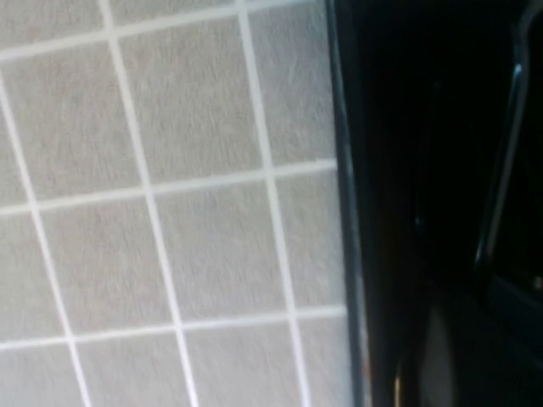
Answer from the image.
depth to the case wall @ (344, 212) = 159 mm
pixel (300, 107) camera range = 152 mm
pixel (201, 206) depth value = 163 mm
pixel (111, 287) depth from viewpoint = 174 mm
lens-to-pixel (305, 269) distance = 165 mm
camera range to pixel (291, 242) = 163 mm
pixel (207, 212) camera depth = 164 mm
